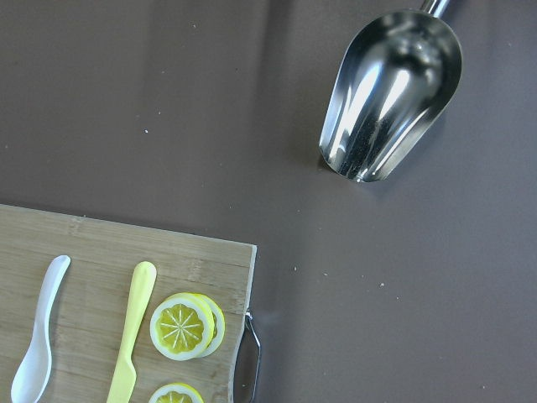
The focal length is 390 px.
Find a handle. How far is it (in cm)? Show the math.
Pixel: (144, 274)
Opposite edges: (124, 355), (147, 262)
Apparent size = √((147 − 124)² + (355 − 262)²) = 96 px
Physical size ≈ 9.1 cm
Depth = focal length × physical size / apparent size = 390 × 9.1 / 96 = 37.0 cm
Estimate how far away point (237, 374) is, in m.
0.369
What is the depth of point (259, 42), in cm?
38.5
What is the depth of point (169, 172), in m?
0.393
